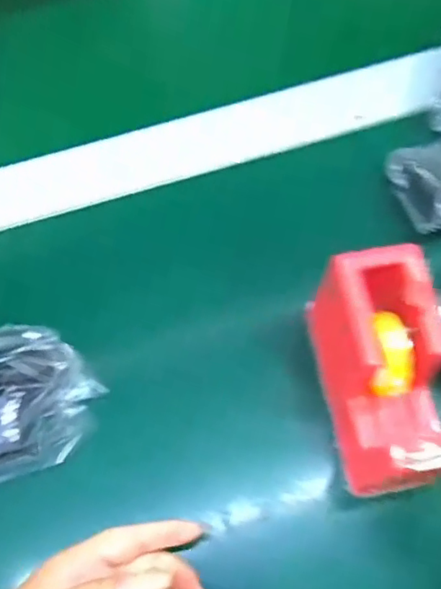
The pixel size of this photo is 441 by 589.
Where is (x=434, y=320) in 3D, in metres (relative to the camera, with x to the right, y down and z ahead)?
(0.116, 0.017, 0.318)

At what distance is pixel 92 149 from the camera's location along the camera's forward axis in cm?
43.8

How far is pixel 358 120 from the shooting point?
0.480 metres

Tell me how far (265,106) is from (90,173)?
148 millimetres

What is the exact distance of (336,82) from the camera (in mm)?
481

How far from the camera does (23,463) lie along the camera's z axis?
32.3 cm

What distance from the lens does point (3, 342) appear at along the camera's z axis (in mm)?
335

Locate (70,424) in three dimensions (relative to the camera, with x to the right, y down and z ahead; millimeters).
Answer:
(-95, 82, 343)

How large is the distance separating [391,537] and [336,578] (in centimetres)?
4.4

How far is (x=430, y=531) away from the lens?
13.24 inches

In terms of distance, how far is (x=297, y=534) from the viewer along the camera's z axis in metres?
0.352

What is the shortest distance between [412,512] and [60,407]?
0.230m

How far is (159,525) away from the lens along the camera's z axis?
289mm

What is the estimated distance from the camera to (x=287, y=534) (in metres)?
0.353

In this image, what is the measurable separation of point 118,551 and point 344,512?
0.155m

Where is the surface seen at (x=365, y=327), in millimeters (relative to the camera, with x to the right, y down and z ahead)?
(79, 20, 316)
